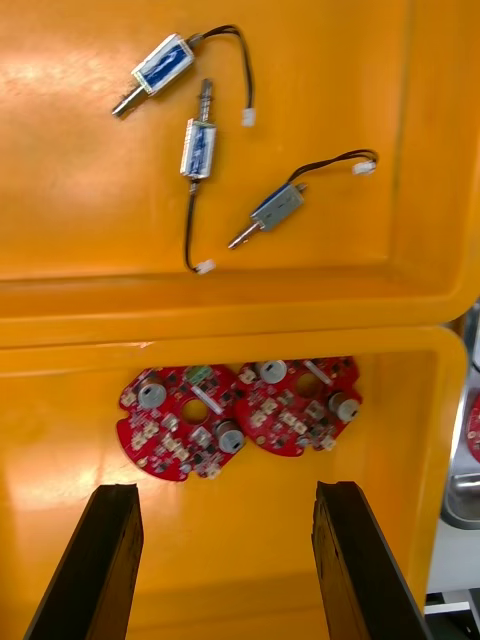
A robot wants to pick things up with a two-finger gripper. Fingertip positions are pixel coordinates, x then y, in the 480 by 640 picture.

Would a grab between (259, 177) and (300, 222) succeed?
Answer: Yes

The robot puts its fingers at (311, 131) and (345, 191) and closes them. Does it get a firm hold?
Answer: No

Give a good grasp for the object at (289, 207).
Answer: [[263, 174], [301, 222]]

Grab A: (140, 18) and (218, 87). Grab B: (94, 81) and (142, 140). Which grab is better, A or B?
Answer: A

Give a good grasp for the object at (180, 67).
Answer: [[125, 52], [172, 114]]

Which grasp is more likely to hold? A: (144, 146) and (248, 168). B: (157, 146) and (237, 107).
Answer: A

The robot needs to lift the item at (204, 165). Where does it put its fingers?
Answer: [[160, 146], [233, 164]]

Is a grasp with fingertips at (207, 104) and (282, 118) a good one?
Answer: Yes

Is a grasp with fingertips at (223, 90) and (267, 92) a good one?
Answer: Yes

